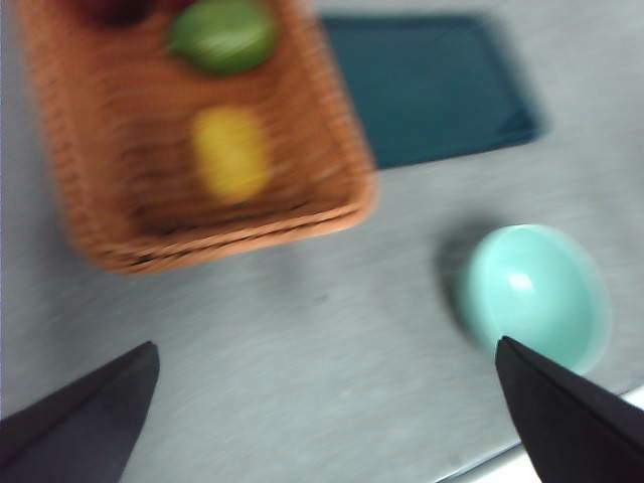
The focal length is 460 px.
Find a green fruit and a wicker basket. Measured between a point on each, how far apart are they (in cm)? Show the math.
Green fruit: at (222, 35), depth ≈ 33.2 cm
Wicker basket: at (119, 101), depth ≈ 33.9 cm
Gap in the image plane ≈ 9.0 cm
Depth gap = 33.9 − 33.2 = 0.7 cm
Straight-line distance = √(gap in the image plane² + depth gap²) = √(9.0² + 0.7²) = 9.0 cm
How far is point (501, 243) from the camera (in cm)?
38.6
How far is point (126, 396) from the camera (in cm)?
10.5
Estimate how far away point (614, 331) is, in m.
0.444
